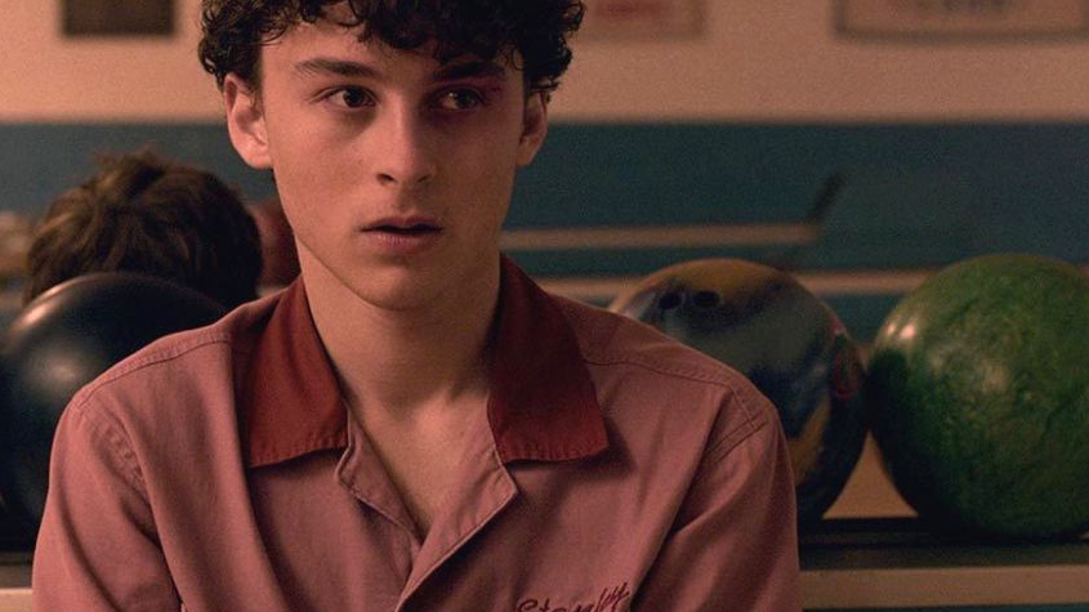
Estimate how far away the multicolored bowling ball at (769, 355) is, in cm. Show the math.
Edge pixels: (647, 277), (839, 497)
Real size ≈ 32.6 cm
Size in pixels = √((839 − 647)² + (497 − 277)²) = 292 px
Focal length ≈ 1650 px
Depth = focal length × real size ÷ size in pixels = 1650 × 32.6 ÷ 292 = 184.2 cm
